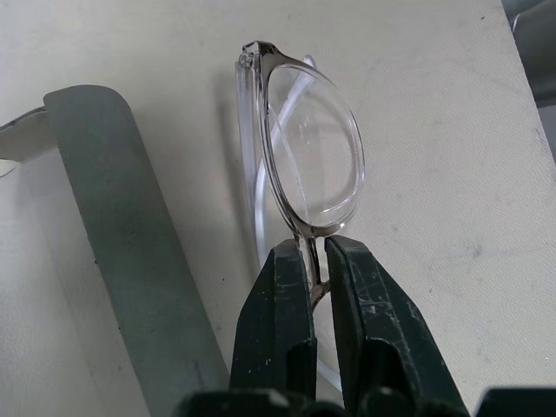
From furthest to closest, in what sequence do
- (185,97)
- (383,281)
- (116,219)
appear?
(185,97) → (116,219) → (383,281)

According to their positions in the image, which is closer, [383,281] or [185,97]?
[383,281]

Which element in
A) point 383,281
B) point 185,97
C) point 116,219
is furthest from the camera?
point 185,97

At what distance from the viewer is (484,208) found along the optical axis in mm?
122

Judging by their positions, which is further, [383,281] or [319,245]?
[319,245]

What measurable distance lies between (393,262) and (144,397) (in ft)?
0.305

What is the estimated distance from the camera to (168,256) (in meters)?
0.112

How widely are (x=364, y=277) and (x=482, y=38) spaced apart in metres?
0.114

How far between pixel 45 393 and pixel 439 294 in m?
0.148

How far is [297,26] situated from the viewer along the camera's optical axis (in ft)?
0.445

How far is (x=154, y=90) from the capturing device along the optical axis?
0.439ft

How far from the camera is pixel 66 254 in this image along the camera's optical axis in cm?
12.8

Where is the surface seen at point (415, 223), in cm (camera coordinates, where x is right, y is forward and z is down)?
(5.0, 12.6, 0.5)

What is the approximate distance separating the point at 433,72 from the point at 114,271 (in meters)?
0.135

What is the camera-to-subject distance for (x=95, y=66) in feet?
0.447

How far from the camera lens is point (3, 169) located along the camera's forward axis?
13.8 cm

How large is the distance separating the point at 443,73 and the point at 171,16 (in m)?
0.110

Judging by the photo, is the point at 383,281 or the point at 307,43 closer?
the point at 383,281

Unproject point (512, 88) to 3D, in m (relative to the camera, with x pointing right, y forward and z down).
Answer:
(0.087, 0.126, -0.046)

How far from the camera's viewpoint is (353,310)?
0.068 meters

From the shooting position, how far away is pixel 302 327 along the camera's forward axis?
6.4 cm

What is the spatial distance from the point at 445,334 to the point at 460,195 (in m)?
0.050

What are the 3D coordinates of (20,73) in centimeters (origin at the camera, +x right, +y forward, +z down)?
(-10.6, 13.8, -5.7)
